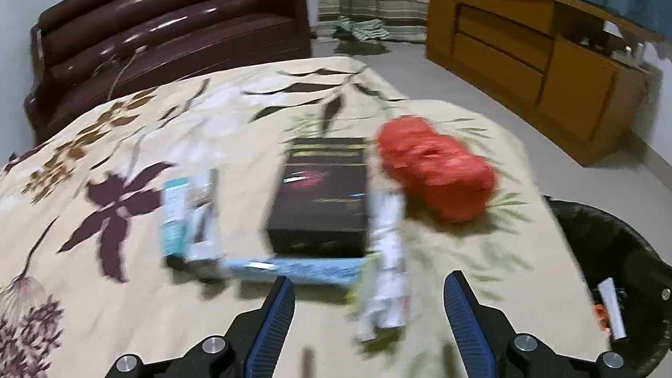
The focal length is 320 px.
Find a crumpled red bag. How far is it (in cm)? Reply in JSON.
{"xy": [436, 173], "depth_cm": 17.2}
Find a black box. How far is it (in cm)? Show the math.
Pixel: (323, 195)
Endpoints: (274, 196), (367, 198)
Apparent size = √((367 − 274)² + (198 − 196)²) = 93 px
True size ≈ 5.3 cm
Depth = focal length × true size ÷ apparent size = 320 × 5.3 ÷ 93 = 18.2 cm
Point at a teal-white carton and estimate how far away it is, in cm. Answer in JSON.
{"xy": [174, 221], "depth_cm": 17.2}
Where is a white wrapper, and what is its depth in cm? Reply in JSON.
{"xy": [387, 263], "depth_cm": 15.2}
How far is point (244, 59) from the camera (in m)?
1.652
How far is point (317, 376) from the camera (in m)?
0.127
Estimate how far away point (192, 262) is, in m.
0.142
